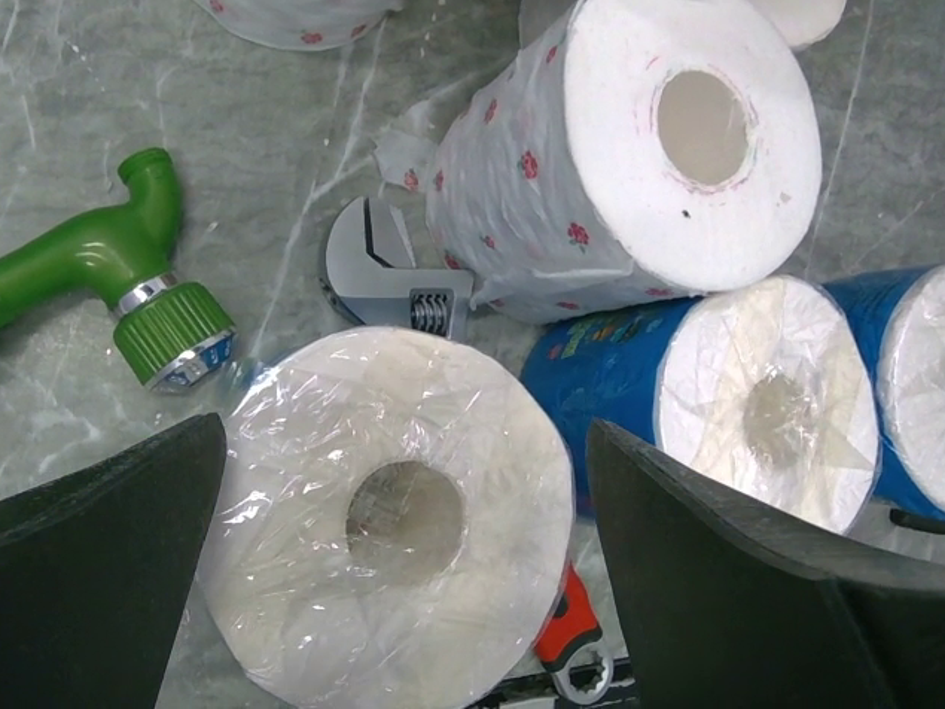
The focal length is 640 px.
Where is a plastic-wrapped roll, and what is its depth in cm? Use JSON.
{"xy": [625, 186], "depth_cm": 19.8}
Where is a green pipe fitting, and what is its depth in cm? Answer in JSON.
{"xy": [103, 253], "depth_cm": 22.2}
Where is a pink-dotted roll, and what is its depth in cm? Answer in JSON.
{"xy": [301, 23], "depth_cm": 25.9}
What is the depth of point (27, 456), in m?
0.234
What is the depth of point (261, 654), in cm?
16.0
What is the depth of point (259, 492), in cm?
16.3
